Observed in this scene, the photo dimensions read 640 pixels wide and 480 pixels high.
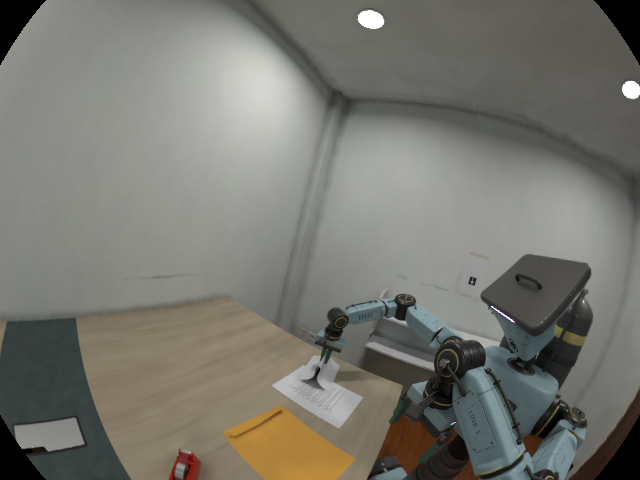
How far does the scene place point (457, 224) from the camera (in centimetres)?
138.8

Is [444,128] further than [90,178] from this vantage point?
Yes

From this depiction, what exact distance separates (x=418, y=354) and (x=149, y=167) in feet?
6.637

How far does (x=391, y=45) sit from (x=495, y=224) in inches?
55.98

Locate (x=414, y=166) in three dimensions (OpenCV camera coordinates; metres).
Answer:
(0.741, -0.576, 1.548)

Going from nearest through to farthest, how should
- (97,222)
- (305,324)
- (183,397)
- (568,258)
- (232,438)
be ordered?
(232,438) → (183,397) → (97,222) → (568,258) → (305,324)

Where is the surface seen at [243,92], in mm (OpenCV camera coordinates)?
(-440, -848, 1012)

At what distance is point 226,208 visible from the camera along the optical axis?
1.188 m

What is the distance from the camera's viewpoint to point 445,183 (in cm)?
143.3

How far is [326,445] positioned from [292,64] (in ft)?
6.711

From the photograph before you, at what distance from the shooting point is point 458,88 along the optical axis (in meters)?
1.111

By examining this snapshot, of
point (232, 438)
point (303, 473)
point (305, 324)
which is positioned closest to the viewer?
point (303, 473)

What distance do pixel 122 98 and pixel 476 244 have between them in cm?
219.0

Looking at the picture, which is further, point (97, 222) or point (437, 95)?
point (437, 95)

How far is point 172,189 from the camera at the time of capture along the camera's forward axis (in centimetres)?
86.4

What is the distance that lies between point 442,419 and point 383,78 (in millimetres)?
1930

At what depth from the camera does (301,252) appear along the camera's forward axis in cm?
186.8

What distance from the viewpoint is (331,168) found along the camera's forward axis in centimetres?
189.3

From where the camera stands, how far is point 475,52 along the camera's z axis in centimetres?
71.0

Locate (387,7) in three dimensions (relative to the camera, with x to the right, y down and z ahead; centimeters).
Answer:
(35.7, -123.0, 64.9)

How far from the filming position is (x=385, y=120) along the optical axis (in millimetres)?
1659

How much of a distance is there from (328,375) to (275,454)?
452 mm

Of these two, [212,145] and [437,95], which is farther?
[437,95]
